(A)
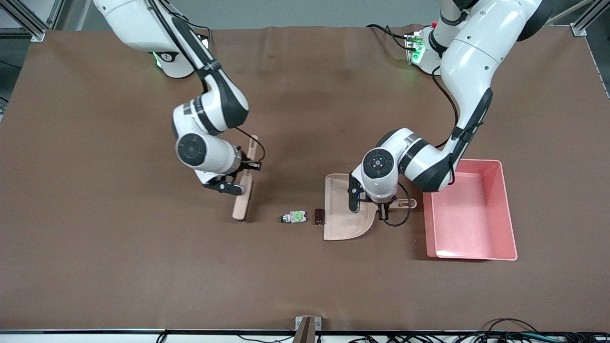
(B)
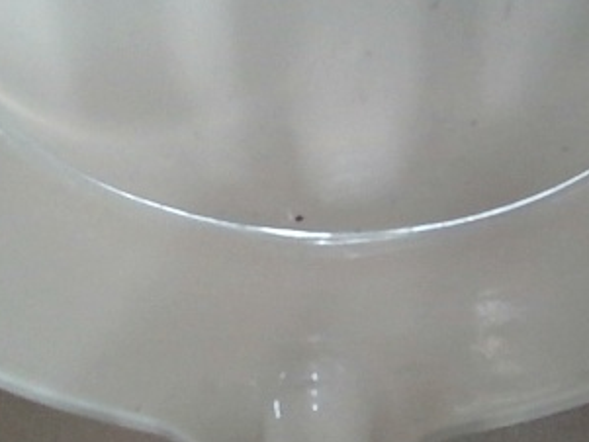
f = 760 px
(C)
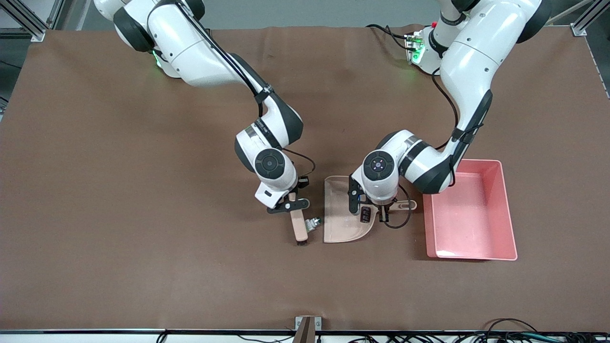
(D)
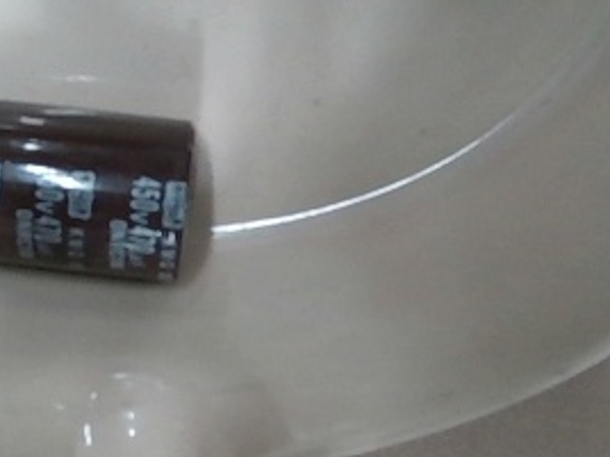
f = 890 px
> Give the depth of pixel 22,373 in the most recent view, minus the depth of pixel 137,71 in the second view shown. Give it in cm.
-2.4 cm
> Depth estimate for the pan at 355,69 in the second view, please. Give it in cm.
16.8 cm
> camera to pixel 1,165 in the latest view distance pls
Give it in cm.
16.0 cm
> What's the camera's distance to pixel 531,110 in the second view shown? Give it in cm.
16.4 cm
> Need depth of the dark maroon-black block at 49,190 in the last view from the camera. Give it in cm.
16.1 cm
